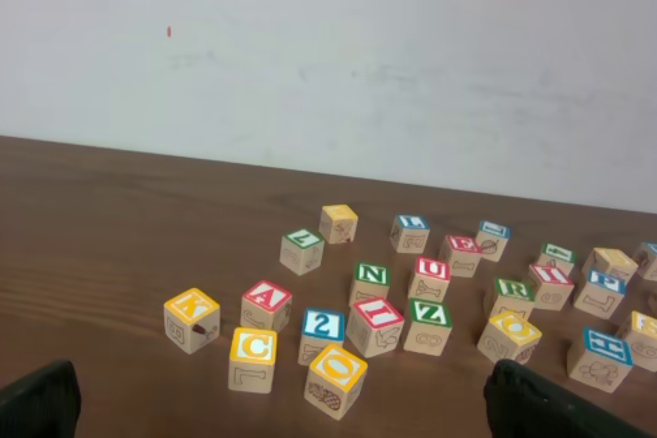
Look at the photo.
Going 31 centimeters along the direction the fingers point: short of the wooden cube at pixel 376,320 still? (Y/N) N.
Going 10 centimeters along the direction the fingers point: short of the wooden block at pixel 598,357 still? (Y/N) Y.
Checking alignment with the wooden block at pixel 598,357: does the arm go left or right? Right.
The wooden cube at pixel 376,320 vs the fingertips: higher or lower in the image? Higher.
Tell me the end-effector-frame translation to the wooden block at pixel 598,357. Right: 23.3 centimeters; down: 14.2 centimeters; forward: 16.5 centimeters.
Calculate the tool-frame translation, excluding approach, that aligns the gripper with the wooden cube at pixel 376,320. Right: 7.2 centimeters; down: 12.2 centimeters.
